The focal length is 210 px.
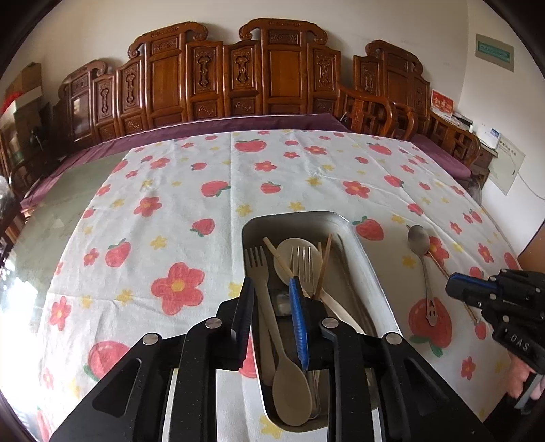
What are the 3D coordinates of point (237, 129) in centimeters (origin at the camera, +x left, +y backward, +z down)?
(16.0, -88.1, -47.4)

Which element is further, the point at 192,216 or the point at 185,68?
the point at 185,68

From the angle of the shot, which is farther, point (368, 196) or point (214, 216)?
point (368, 196)

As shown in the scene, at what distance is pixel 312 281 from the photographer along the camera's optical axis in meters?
0.215

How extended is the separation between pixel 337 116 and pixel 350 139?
69.5cm

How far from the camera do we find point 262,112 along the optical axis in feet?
3.543

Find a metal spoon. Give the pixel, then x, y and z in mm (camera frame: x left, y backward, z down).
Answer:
(419, 239), at (-230, -269, 13)

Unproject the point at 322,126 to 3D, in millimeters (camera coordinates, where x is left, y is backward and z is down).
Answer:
(-251, -934, -522)

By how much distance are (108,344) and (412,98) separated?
1.863 meters

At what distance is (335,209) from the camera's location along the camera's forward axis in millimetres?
326

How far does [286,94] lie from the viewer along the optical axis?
3.377 feet

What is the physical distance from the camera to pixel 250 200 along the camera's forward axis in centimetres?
33.7

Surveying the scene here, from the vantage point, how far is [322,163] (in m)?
0.438

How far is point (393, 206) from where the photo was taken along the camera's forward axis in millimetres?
344

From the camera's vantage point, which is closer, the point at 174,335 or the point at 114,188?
the point at 174,335

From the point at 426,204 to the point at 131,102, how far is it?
1.504 m

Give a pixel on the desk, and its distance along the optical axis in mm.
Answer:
(190,190), 355 mm

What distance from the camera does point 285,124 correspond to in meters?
0.937

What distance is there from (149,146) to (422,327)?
0.748 m

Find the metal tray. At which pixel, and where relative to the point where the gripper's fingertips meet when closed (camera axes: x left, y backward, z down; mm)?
[357, 244], offset (-91, -79, -20)
